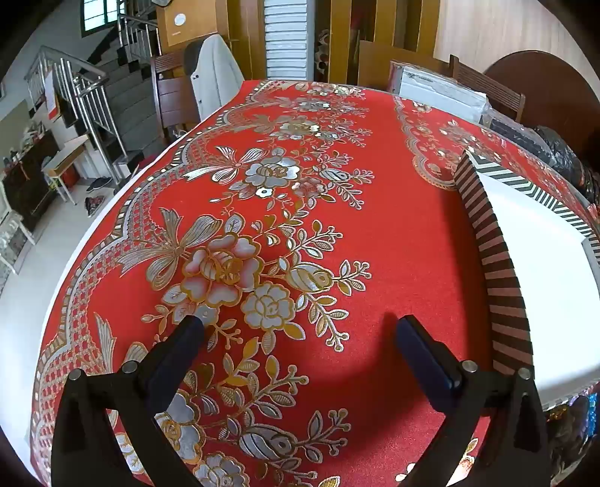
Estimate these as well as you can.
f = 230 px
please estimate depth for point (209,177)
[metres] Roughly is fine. 0.19 metres
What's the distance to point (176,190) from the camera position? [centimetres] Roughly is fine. 18 centimetres
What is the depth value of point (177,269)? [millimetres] 134 millimetres
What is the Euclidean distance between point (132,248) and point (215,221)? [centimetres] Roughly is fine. 7 centimetres
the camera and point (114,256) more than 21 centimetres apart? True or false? false
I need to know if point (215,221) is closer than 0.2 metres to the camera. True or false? true
